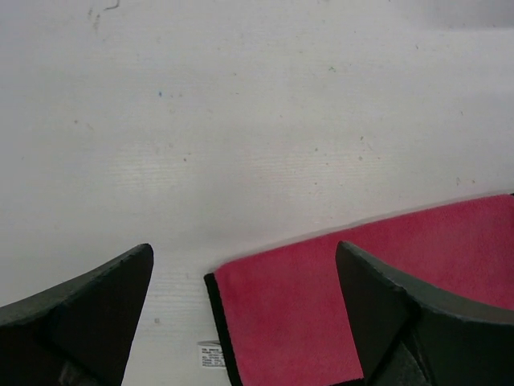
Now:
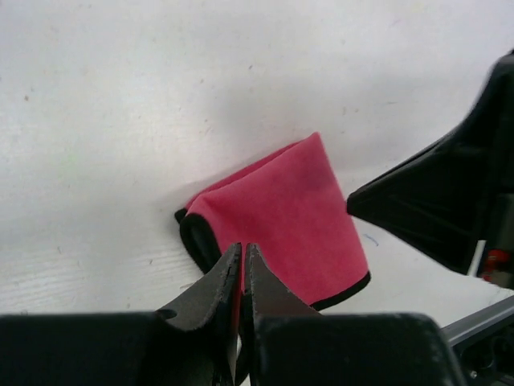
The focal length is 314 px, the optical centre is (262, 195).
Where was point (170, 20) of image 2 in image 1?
[296, 100]
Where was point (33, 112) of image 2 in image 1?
[187, 170]
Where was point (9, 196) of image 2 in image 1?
[162, 229]
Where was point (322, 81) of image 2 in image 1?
[434, 151]
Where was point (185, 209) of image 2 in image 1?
moved
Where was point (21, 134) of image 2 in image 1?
[177, 185]
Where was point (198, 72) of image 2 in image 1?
[314, 142]
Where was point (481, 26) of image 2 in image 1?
out of view
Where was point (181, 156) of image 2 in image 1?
[290, 212]
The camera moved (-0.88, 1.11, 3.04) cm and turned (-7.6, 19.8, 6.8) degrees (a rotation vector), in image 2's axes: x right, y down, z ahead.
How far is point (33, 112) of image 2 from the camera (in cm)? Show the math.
Match in image 1: (187, 170)
Lens distortion: small
Without the rotation = (187, 170) rotated by (7.6, -19.8, -6.8) degrees = (47, 137)
Disparity in y = 137 - 112 = 25 px
Pixels from centre = 137 - 195 = -58 px
Depth = (focal length · move down - pixels from centre · move ahead) / disparity = (314 · 1.11 - (-58) · 3.04) / 25 = (348.54 - (-176.32)) / 25 = 524.86 / 25 = 21.0 cm
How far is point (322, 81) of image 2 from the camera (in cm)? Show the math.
Match in image 1: (434, 151)
Lens distortion: small
Without the rotation = (434, 151) rotated by (7.6, -19.8, -6.8) degrees = (306, 102)
Disparity in y = 102 - 81 = 21 px
Pixels from centre = 102 - 195 = -93 px
Depth = (focal length · move down - pixels from centre · move ahead) / disparity = (314 · 1.11 - (-93) · 3.04) / 21 = (348.54 - (-282.72)) / 21 = 631.26 / 21 = 30.1 cm
